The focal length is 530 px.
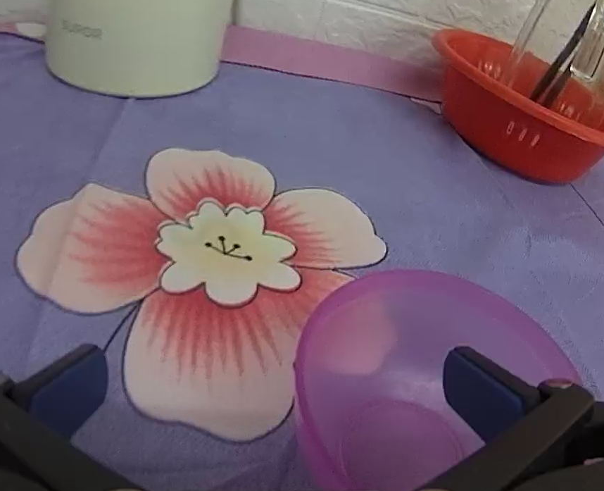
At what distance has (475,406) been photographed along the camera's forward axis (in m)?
0.119

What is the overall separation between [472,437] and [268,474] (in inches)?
3.15

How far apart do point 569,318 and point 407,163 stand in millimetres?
143

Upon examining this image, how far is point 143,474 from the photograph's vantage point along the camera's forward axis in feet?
0.468

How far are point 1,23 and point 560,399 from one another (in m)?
0.450

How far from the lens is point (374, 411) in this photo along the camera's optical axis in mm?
183

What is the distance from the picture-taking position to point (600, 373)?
0.227 metres

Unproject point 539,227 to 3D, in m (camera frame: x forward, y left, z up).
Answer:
(0.318, -0.155, 0.010)

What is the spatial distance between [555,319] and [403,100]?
235mm

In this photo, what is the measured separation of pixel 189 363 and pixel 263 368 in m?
0.027

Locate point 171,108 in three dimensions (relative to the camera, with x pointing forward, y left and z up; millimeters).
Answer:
(313, 81, 85)

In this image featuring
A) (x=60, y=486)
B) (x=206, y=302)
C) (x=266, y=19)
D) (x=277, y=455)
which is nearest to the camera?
(x=60, y=486)

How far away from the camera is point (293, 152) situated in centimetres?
30.6

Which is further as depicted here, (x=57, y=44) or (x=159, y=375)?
(x=57, y=44)

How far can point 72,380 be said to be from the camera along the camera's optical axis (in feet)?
0.365

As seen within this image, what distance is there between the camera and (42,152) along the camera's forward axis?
0.245m

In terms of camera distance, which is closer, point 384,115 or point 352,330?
point 352,330

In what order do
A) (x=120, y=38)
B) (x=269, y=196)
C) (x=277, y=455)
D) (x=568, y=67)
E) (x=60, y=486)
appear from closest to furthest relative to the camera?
1. (x=60, y=486)
2. (x=277, y=455)
3. (x=269, y=196)
4. (x=120, y=38)
5. (x=568, y=67)

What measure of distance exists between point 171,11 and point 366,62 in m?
0.207

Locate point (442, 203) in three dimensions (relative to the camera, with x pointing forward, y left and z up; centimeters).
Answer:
(30.7, -8.4, 2.5)

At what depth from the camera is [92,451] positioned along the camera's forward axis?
14.3cm

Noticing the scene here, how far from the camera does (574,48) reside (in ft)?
1.107

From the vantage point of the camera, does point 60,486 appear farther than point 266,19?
No
